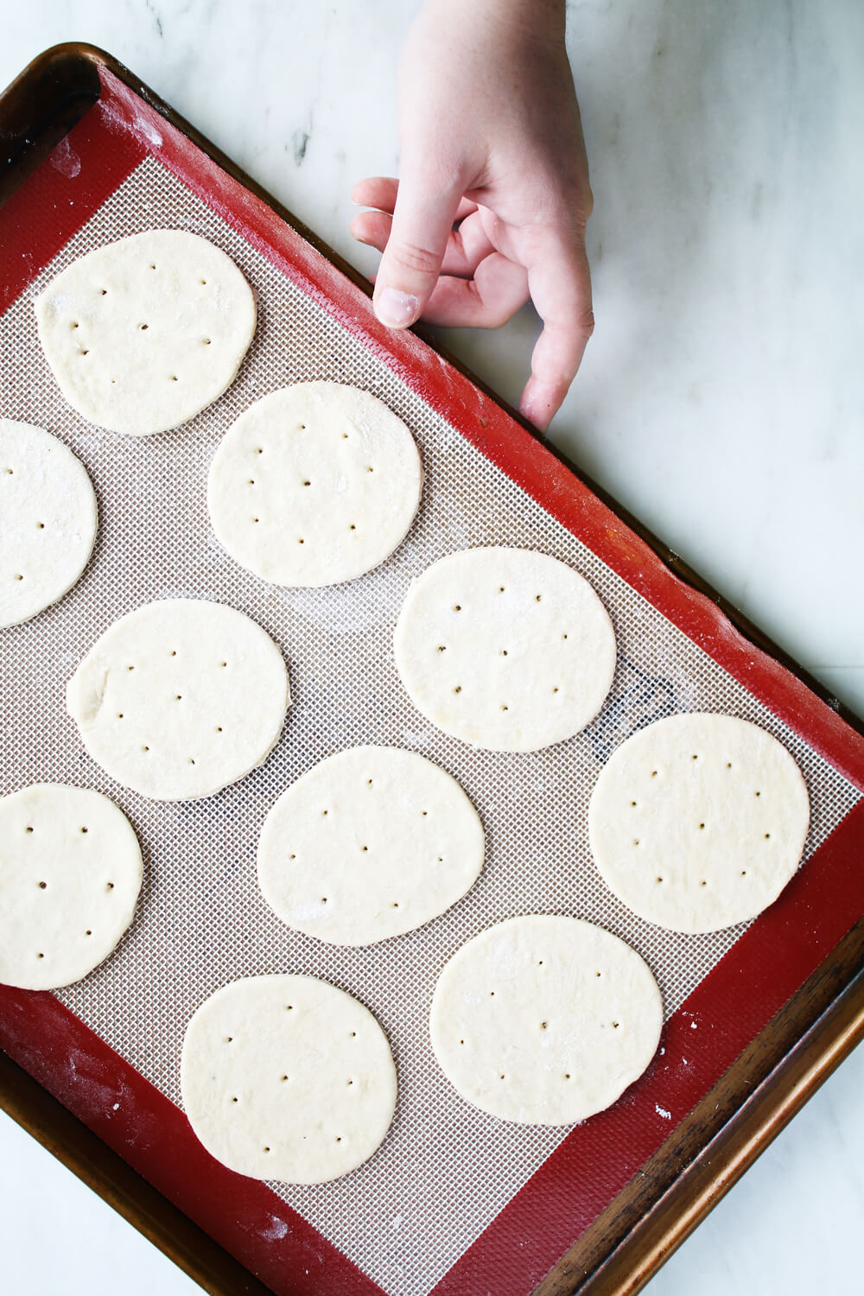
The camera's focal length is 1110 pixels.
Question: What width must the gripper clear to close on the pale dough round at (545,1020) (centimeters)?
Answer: 8.5 cm.

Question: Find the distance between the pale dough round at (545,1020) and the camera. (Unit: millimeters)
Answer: 411 mm.

